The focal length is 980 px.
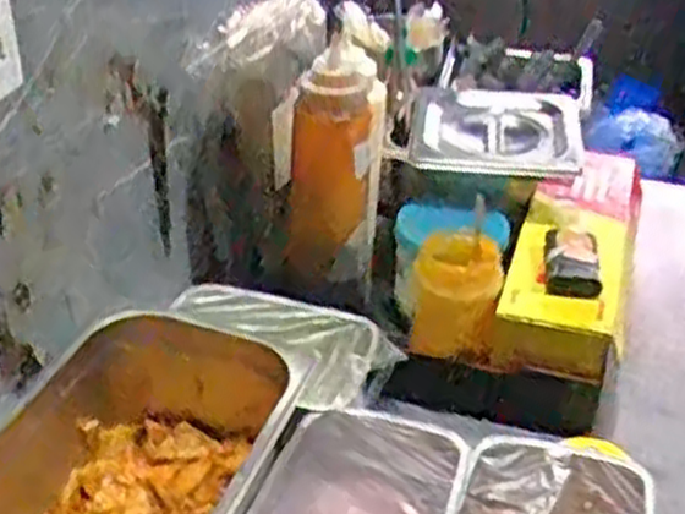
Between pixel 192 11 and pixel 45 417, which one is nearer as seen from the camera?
pixel 45 417

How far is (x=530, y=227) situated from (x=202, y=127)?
1.041 ft

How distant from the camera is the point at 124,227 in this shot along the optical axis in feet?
2.475

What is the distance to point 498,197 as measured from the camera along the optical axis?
0.893 metres

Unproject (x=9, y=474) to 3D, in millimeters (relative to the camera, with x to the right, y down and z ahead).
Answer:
(-224, 146, 655)

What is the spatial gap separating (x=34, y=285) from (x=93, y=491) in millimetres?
181

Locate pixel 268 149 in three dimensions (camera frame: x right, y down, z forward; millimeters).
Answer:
(-66, -95, 871)

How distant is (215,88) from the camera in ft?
2.721

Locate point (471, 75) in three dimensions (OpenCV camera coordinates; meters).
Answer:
(0.146, -0.205, 1.108)

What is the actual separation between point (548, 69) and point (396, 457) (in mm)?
620

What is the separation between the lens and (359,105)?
782mm

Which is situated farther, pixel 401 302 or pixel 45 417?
pixel 401 302

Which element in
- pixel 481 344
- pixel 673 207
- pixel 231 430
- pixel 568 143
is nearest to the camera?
pixel 231 430

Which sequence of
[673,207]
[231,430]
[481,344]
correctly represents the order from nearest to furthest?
[231,430] → [481,344] → [673,207]

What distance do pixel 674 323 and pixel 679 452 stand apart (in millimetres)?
212

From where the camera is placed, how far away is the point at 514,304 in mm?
804

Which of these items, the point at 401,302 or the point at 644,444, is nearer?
the point at 644,444

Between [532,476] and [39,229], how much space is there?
0.383 m

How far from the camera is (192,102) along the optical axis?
805 millimetres

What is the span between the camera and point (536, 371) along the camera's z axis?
2.738 feet

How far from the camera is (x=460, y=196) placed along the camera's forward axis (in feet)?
2.905

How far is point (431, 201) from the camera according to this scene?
906 millimetres

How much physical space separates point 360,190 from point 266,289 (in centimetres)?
12.8
